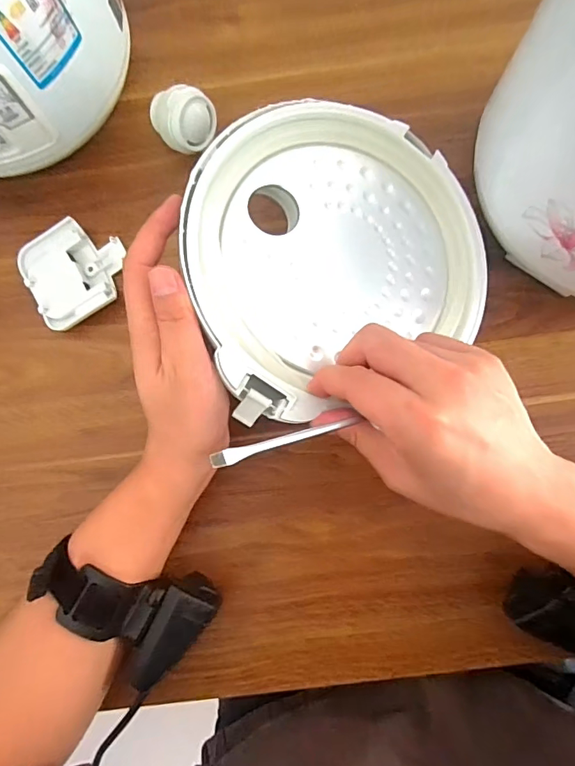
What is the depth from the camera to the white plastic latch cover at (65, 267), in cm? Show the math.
Opposite edges: (33, 298), (121, 242)
Actual size across the line of sight: about 8.1 cm
Apparent size = sqrt((121 - 33)^2 + (298 - 242)^2) = 104 px
Focal length: about 460 px
Depth = focal length * actual size / apparent size = 460 * 8.1 / 104 = 35.8 cm
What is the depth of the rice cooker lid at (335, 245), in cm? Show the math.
Opposite edges: (307, 100), (307, 423)
Actual size across the line of sight: about 22.1 cm
Apparent size = 423 - 100 = 323 px
Depth = focal length * actual size / apparent size = 460 * 22.1 / 323 = 31.5 cm
